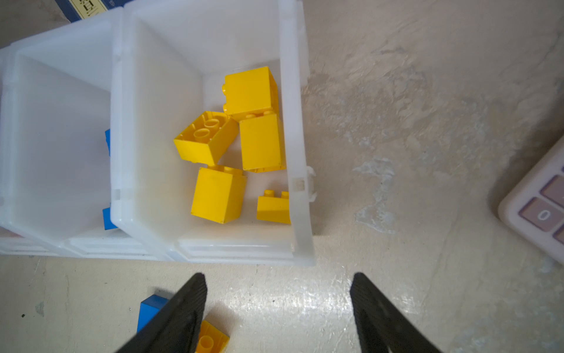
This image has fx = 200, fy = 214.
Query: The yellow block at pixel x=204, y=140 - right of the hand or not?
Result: no
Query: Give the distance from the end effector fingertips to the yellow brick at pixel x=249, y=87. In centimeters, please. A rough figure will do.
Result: 14 centimeters
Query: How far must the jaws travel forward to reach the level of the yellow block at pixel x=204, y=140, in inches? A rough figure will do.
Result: 4 inches
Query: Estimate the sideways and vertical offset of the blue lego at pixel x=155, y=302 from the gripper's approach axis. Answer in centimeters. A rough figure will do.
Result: left 13 centimeters, down 11 centimeters
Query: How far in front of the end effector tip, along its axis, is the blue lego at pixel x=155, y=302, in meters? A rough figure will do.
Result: 0.07 meters
